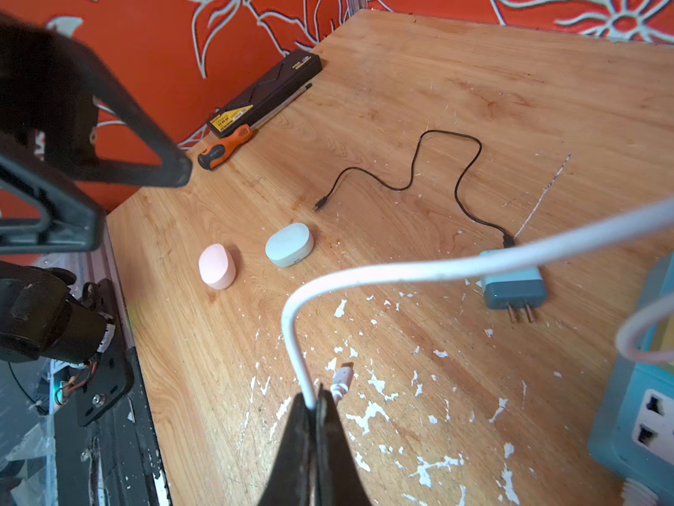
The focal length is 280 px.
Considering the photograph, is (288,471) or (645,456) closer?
(288,471)

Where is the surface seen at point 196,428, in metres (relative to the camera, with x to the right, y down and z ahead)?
(-0.145, 0.167, 0.282)

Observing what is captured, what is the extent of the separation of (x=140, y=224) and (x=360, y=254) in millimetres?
412

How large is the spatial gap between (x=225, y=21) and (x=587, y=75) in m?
0.605

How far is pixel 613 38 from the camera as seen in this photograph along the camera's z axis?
1.358ft

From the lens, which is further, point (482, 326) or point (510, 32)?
point (510, 32)

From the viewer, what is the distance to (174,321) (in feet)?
1.164

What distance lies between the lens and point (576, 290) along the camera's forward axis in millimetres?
263

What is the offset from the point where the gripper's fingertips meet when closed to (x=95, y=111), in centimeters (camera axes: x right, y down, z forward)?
(-12.2, -11.9, 4.3)

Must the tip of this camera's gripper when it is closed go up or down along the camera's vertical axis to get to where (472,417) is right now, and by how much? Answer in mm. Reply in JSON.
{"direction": "down", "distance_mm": 72}

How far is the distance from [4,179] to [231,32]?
2.058ft

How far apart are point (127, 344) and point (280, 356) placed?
0.751 feet

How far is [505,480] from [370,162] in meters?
0.340

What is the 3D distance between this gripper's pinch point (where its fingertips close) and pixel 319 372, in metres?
0.194

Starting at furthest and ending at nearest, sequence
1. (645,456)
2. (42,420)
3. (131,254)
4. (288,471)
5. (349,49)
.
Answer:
1. (349,49)
2. (131,254)
3. (42,420)
4. (645,456)
5. (288,471)

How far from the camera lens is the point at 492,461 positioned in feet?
0.723

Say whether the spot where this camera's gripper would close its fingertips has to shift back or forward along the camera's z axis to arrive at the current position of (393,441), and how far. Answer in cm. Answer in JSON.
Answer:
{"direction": "forward", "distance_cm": 14.3}

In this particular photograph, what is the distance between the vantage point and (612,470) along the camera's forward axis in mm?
203

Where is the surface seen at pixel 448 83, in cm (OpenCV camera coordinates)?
(17.1, -24.5, 44.9)

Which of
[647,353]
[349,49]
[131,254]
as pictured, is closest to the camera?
[647,353]

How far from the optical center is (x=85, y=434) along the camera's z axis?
306 mm

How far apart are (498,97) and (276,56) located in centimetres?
48.7

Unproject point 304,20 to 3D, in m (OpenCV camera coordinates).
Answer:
(-0.077, -0.502, 0.640)

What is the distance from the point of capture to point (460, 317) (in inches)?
10.84

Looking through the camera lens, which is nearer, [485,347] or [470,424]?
[470,424]

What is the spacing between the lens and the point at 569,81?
385 mm

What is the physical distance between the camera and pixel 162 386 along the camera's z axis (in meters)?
0.313
